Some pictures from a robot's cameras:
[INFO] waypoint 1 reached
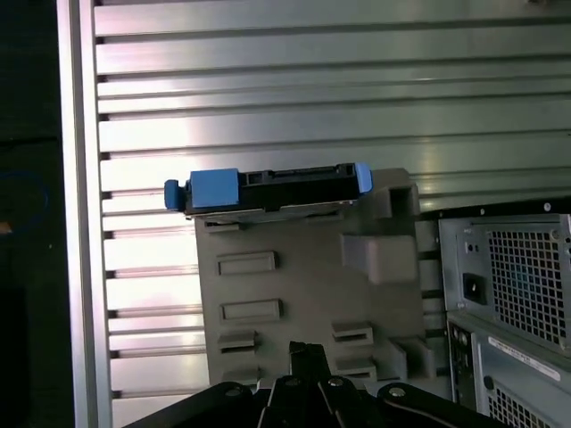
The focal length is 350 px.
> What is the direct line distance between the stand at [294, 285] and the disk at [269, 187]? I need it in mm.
Approximately 167mm
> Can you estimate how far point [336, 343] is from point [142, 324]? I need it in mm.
Approximately 193mm
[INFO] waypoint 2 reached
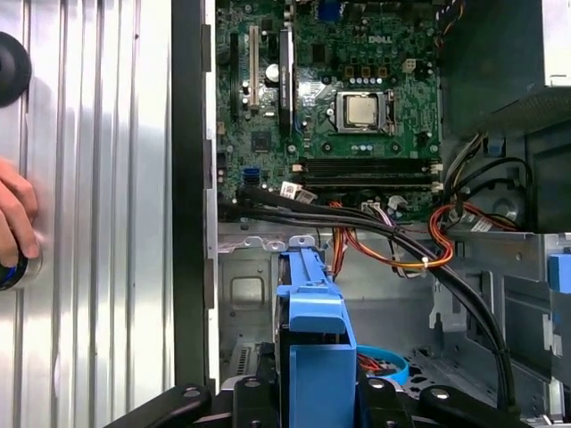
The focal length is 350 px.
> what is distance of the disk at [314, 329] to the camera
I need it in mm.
Approximately 111mm
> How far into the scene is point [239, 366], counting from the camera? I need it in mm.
Approximately 318mm
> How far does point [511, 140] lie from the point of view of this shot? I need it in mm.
Approximately 399mm
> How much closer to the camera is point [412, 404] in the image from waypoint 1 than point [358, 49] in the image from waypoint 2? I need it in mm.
286mm
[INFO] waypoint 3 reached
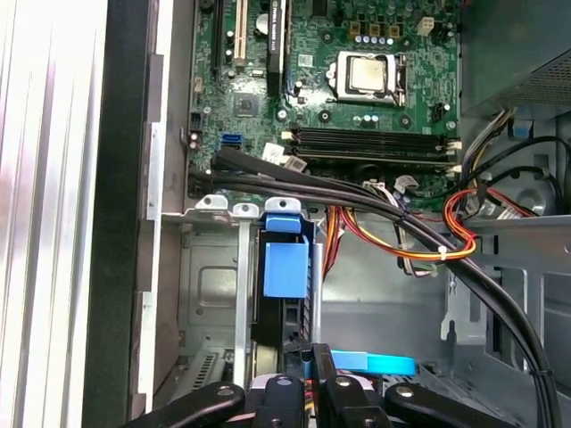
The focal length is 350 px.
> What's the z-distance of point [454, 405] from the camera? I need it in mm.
Approximately 98mm
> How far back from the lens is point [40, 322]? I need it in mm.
Approximately 310mm
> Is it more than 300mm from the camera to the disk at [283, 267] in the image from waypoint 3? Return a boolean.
False
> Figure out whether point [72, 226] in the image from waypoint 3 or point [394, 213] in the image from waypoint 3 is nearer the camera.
Point [394, 213] in the image from waypoint 3
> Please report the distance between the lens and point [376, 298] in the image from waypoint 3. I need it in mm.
Approximately 329mm
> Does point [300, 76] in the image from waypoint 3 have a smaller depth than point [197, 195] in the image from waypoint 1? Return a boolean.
False
